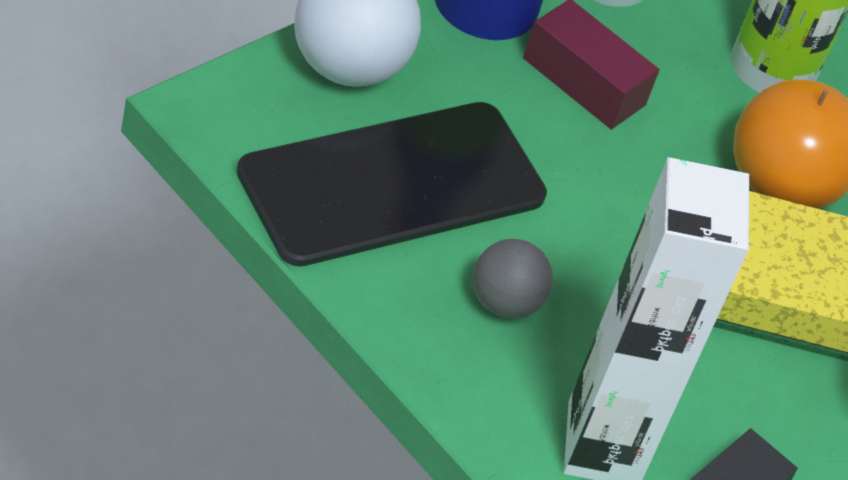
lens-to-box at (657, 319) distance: 1.12m
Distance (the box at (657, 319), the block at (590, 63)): 0.27m
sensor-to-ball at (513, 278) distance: 1.24m
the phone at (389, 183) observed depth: 1.30m
